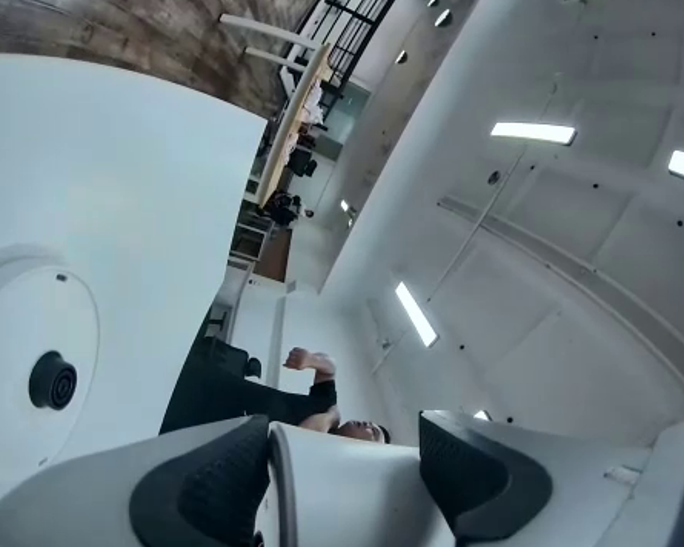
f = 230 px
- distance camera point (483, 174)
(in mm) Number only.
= 3171
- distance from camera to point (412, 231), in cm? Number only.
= 412.2
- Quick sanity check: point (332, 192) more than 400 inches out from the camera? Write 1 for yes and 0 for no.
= 0
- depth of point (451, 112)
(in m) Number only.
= 3.187
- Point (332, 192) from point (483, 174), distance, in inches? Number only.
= 150.9
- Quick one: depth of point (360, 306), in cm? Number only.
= 473.8
